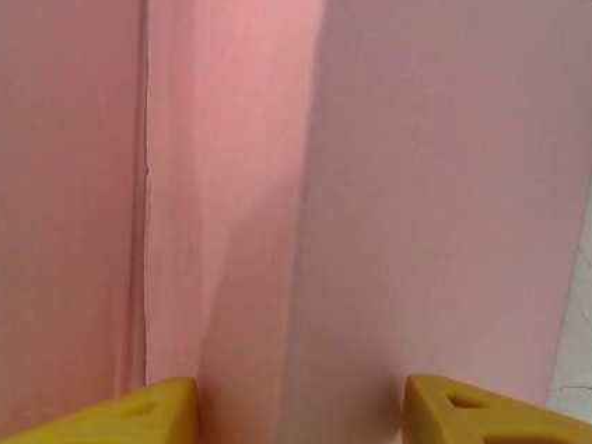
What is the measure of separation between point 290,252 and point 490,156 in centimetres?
5.0

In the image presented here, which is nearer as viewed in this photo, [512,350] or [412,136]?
[412,136]

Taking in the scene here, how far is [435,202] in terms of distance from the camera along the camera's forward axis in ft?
0.31

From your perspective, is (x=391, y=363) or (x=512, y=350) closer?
(x=391, y=363)

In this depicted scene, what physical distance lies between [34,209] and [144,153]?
0.86 inches

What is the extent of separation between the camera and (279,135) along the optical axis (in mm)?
73

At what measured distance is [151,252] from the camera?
0.330 ft

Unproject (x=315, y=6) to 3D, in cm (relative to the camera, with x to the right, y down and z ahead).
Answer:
(0.2, -2.7, 6.7)

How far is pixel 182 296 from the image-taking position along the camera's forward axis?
94 millimetres

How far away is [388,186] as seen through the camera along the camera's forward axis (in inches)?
3.33

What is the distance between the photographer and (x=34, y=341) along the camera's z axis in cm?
9.1

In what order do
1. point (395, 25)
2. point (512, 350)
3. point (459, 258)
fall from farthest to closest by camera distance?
point (512, 350), point (459, 258), point (395, 25)

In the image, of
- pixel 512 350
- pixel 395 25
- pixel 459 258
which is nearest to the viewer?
pixel 395 25

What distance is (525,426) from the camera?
0.07 metres

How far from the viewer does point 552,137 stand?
118 mm

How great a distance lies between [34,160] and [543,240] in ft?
0.35

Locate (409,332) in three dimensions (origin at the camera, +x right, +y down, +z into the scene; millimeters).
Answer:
(20, 19, 96)

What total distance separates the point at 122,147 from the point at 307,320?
1.74 inches

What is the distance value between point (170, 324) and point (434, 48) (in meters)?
0.06

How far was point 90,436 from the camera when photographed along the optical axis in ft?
0.24

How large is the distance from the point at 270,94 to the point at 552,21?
2.65 inches

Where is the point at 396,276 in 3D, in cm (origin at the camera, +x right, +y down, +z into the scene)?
(1.6, 0.9, 9.0)

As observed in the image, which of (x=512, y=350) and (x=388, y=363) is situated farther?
(x=512, y=350)
